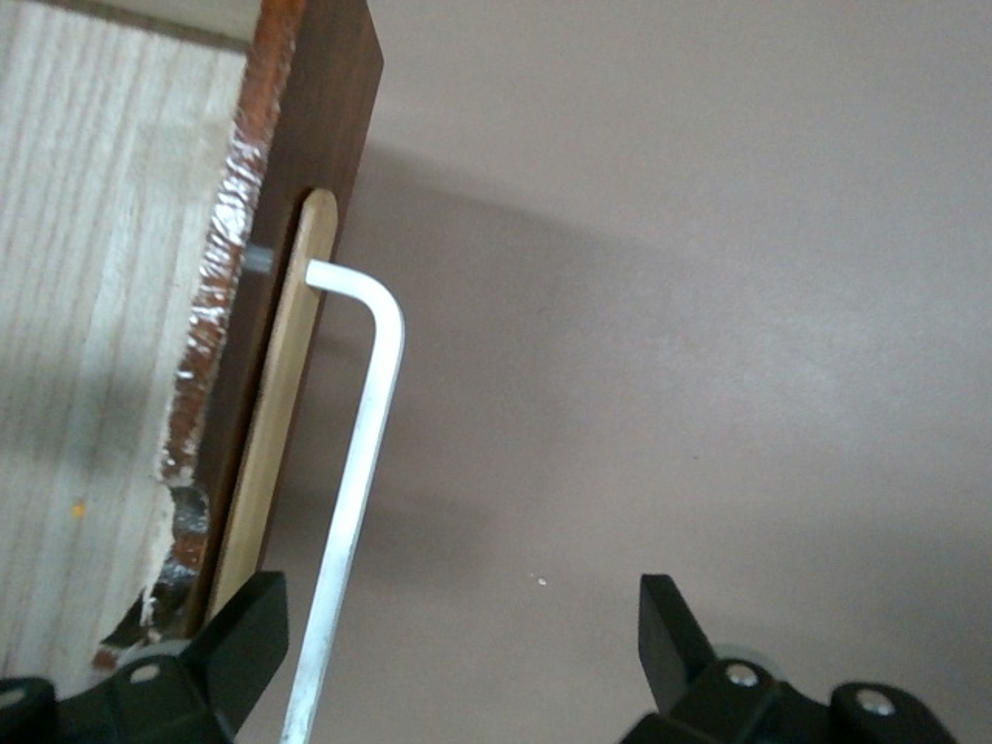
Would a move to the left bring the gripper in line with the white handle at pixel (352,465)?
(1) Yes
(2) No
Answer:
1
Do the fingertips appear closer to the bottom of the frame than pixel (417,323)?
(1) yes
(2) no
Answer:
1
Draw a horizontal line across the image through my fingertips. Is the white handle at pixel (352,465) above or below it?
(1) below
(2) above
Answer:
2
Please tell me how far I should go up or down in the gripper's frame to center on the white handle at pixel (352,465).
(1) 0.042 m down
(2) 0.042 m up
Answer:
2
